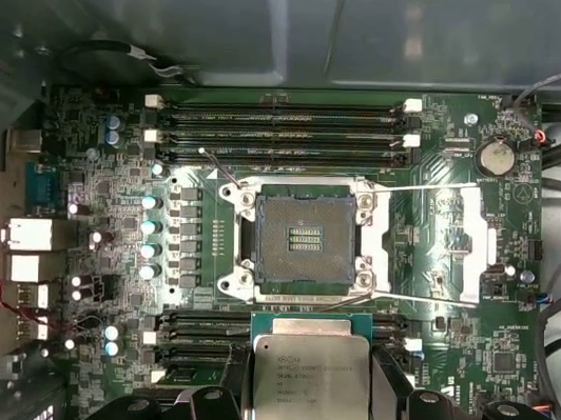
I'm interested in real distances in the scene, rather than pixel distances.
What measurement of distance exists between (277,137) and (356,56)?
6.6 centimetres

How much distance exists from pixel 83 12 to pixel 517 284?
0.27m

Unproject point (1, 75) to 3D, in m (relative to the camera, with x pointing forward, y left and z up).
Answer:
(0.185, 0.122, 0.059)

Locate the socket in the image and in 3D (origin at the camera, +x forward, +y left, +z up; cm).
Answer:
[304,236], at (24.8, -1.4, -1.6)

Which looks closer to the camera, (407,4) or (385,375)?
(385,375)

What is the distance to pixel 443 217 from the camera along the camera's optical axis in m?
0.25

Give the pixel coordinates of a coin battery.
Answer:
[497, 156]

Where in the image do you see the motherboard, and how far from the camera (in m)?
(449, 328), 0.248 m

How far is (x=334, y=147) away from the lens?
0.25 metres

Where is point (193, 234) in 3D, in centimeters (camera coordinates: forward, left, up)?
(24.9, 5.1, -1.4)

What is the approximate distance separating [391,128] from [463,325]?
0.414ft

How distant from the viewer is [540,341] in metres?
0.23

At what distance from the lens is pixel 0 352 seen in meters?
0.22

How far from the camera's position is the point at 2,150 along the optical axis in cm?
22.6

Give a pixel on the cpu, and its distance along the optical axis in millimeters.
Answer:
[311, 382], 149 millimeters

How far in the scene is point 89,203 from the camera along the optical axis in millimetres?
256

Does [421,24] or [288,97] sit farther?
[288,97]

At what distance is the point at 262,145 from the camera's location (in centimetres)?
25.2

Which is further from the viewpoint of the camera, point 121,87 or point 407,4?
point 121,87

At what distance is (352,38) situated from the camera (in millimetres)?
191

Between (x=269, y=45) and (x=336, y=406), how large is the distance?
0.536 feet
